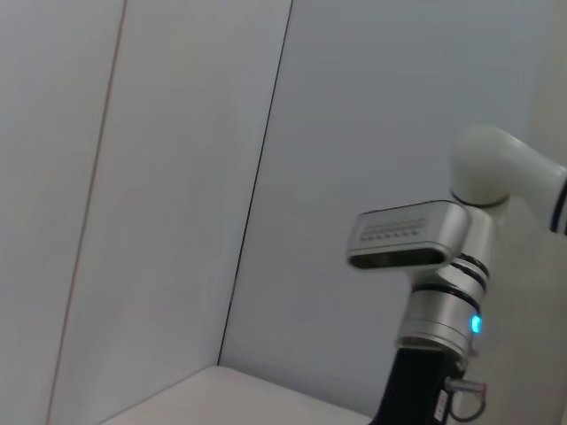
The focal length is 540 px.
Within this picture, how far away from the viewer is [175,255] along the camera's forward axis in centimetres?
66.2

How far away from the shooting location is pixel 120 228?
0.555 m

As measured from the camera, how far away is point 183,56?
59.5 cm

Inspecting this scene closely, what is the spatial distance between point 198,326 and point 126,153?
307mm

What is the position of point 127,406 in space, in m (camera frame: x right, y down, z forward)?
(-0.174, 0.223, 0.630)

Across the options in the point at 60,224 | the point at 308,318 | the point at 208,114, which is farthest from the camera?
the point at 308,318

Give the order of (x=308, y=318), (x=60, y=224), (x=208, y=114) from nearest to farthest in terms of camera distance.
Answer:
1. (x=60, y=224)
2. (x=208, y=114)
3. (x=308, y=318)

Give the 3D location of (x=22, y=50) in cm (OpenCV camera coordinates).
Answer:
(-18.9, -12.2, 40.3)

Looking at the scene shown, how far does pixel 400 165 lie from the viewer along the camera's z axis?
794 millimetres

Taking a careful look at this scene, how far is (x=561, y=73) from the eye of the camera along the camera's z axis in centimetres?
159.5

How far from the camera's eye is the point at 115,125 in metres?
0.516

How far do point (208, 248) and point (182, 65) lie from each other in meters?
0.254

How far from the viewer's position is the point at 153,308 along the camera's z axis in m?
0.640

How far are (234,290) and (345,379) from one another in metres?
0.211

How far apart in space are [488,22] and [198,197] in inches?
18.87

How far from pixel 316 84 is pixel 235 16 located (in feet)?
0.609

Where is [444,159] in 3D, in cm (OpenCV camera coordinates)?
(24.0, -7.9, 78.2)

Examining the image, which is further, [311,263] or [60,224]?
[311,263]

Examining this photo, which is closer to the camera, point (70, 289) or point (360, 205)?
point (70, 289)

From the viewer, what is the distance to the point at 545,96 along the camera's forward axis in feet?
5.270

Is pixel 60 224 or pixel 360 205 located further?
pixel 360 205

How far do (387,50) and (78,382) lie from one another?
0.601 meters

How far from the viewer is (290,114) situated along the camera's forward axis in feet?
2.711
